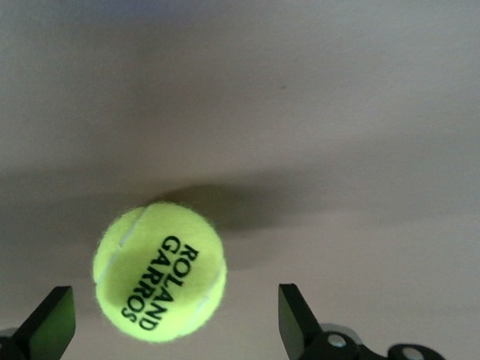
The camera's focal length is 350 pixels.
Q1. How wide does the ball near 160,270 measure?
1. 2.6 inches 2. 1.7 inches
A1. 1. 2.6 inches

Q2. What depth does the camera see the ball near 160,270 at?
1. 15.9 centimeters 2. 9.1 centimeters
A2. 1. 15.9 centimeters

